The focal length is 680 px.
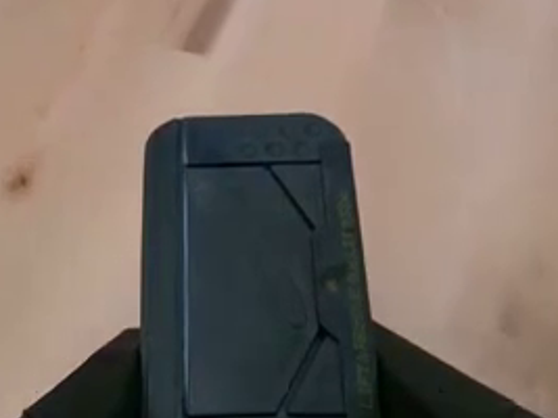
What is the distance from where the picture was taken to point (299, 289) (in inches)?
3.66

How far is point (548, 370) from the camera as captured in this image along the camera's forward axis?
16.7 centimetres

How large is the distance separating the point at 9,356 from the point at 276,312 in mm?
114

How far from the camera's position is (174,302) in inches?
3.57

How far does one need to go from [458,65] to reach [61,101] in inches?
4.74

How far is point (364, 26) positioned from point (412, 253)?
7.5 cm

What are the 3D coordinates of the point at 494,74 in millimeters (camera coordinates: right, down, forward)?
(59, -38, 203)

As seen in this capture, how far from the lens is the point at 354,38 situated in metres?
0.213

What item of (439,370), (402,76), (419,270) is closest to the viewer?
(439,370)

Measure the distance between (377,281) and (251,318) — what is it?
0.093 m

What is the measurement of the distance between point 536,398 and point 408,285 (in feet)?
0.126

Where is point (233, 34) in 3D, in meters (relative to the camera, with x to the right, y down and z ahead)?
(-0.015, -0.055, 0.217)

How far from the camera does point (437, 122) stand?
19.8 cm

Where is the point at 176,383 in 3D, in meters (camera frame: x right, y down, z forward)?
(-0.013, 0.022, 0.085)

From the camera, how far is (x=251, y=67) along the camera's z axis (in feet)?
0.692

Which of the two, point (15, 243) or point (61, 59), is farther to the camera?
point (61, 59)

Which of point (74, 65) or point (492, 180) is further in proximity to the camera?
point (74, 65)

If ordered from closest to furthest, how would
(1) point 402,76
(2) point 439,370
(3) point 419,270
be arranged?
(2) point 439,370, (3) point 419,270, (1) point 402,76

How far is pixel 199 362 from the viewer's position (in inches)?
3.39

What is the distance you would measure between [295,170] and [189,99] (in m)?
0.113

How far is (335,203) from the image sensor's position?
0.330 ft

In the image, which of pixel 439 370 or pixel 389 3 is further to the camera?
pixel 389 3

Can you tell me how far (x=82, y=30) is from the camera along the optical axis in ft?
0.731
